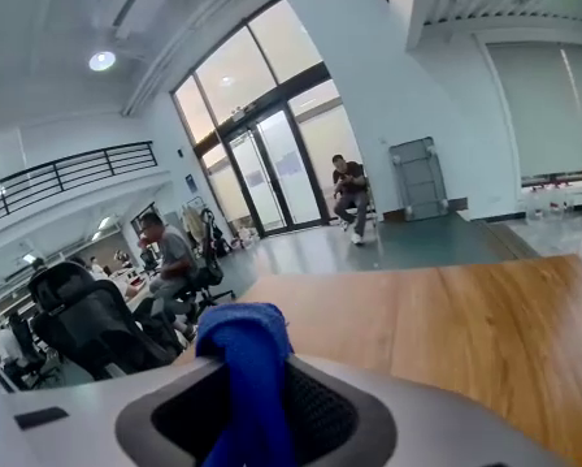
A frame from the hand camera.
[request] Based on this photo, what's the distance between the surface at (96, 158) and the surface at (88, 307)?
1: 29.8 ft
2: 17.3 ft
3: 10.1 ft
[reply] 2
[request] What distance separates the surface at (178, 215) from the surface at (302, 202)?
1: 5.5 ft
2: 11.7 ft
[reply] 2
[request] what is distance of the surface at (96, 158) to the camera
1: 10.9 ft
2: 6.5 ft
[reply] 1
[request] How far does the camera sit from the surface at (307, 234)?
1: 12.7 ft
2: 19.0 ft
[reply] 1
[request] At what distance from the camera does the surface at (150, 94) appear?
1: 19.1 ft
2: 12.9 ft
3: 8.7 ft
[reply] 2
[request] When you look at this picture and think about how far things are from the camera, which would you say is nearer, the surface at (270, 86) or the surface at (88, 307)?
1: the surface at (270, 86)
2: the surface at (88, 307)
[reply] 2
